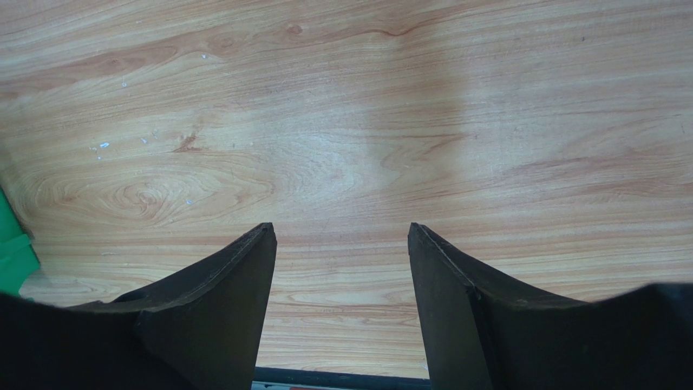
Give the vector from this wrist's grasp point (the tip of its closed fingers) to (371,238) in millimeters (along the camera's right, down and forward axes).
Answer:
(20, 13, 88)

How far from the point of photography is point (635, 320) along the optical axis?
3.7 cm

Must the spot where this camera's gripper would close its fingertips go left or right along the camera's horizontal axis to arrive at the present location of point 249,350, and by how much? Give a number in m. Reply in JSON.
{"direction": "left", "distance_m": 0.029}

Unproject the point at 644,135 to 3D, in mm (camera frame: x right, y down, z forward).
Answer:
(157, -30, 180)

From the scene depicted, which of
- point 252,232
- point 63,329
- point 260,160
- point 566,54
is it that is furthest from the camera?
point 260,160

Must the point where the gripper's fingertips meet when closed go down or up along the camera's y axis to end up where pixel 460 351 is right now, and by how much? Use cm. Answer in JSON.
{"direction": "down", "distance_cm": 2.0}

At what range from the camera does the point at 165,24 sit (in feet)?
0.723

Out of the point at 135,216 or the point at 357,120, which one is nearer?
the point at 357,120

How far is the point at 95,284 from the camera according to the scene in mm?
324

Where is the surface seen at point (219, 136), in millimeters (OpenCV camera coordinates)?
(-84, -39, 239)

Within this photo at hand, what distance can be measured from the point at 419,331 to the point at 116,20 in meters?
0.299

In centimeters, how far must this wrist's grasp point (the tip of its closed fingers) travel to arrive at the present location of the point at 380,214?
8.5

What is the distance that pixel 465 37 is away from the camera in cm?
18.4

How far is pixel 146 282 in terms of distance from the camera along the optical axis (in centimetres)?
30.6

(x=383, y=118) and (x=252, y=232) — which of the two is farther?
(x=383, y=118)

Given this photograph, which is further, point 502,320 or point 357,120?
point 357,120

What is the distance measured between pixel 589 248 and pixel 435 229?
9.0 centimetres

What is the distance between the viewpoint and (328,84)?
0.209 metres

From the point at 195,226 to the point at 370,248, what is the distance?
0.452ft

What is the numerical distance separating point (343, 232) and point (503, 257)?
0.343ft

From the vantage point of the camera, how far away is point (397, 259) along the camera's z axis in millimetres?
239

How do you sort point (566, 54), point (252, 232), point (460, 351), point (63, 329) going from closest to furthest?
1. point (63, 329)
2. point (460, 351)
3. point (252, 232)
4. point (566, 54)

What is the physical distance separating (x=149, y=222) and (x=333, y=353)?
18.3 cm

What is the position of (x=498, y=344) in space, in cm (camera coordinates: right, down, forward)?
(2.8, 2.7, 6.2)

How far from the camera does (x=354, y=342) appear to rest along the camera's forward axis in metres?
0.273

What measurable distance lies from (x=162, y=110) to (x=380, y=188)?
0.527ft

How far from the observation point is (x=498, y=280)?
0.085 meters
